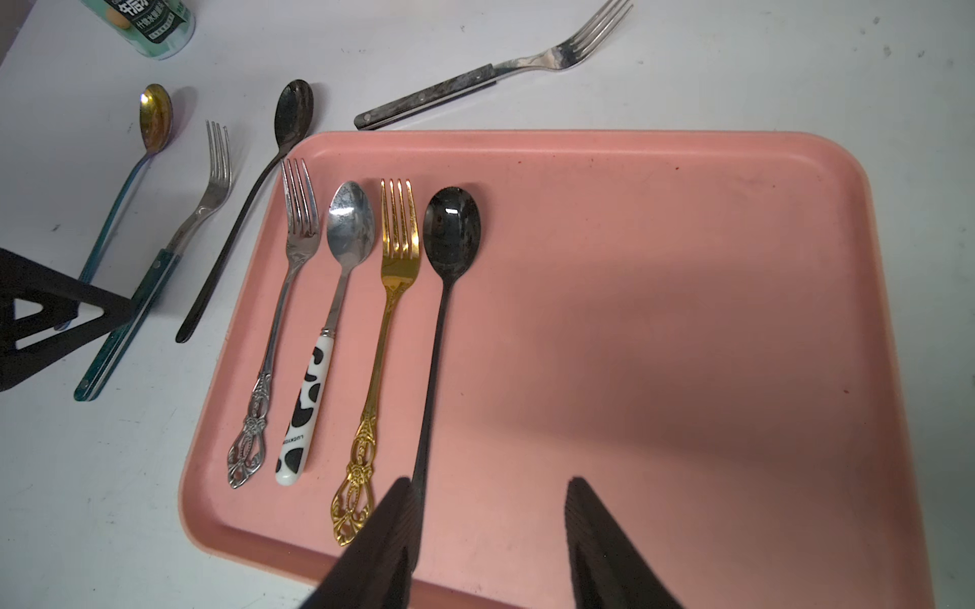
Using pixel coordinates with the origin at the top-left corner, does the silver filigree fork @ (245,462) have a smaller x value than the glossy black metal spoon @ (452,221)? Yes
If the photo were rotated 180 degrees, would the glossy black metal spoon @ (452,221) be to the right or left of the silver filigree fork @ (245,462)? Left
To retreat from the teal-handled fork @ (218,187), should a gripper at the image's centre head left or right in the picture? Right
